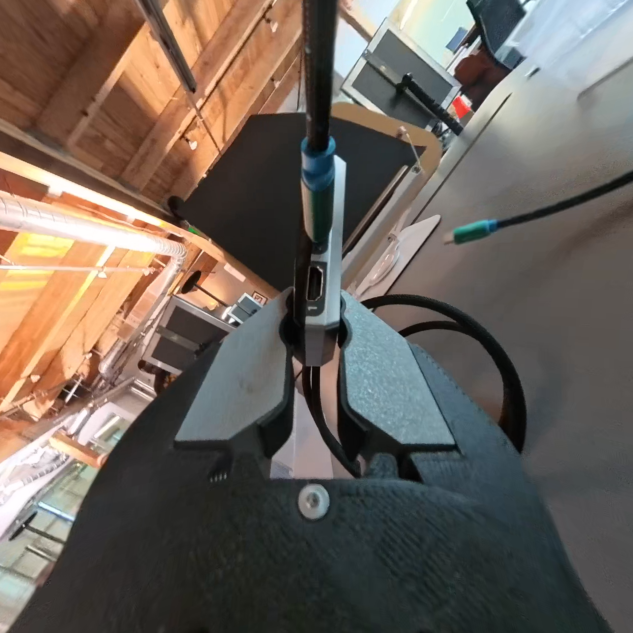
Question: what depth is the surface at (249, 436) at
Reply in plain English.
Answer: Close to 0.07 m.

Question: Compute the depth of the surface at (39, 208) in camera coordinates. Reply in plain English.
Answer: Approximately 2.07 m.

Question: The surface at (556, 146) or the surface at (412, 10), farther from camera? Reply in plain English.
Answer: The farther one is the surface at (412, 10).

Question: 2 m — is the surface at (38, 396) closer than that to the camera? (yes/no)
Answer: No.

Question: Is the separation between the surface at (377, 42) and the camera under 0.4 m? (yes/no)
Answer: No.

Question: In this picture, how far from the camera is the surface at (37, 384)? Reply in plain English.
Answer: I'd say 4.87 m.

